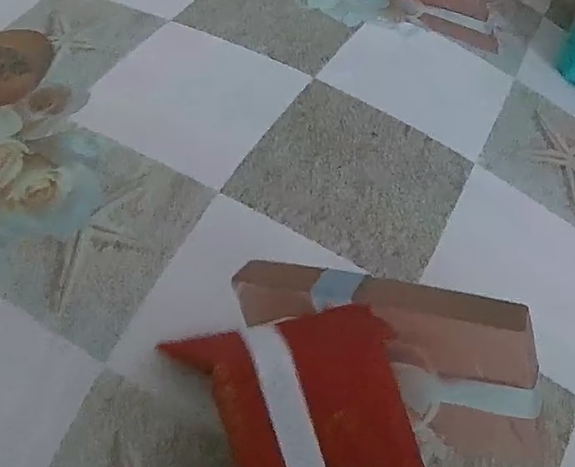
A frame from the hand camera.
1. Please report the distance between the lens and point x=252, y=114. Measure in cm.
~17.3 cm
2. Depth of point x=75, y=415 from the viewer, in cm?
~12.2 cm
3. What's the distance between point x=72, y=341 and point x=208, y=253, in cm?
~4.6 cm
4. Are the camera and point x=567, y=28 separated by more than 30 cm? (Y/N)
N
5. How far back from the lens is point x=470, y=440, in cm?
~12.8 cm
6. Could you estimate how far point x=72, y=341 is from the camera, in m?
~0.131 m
